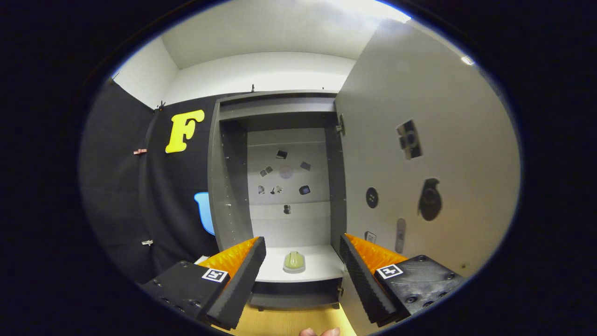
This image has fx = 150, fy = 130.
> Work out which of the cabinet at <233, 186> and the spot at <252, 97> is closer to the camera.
spot at <252, 97>
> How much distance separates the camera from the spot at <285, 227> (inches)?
24.4
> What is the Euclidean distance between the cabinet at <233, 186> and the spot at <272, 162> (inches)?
8.8
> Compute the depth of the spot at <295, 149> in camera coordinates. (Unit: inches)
25.8
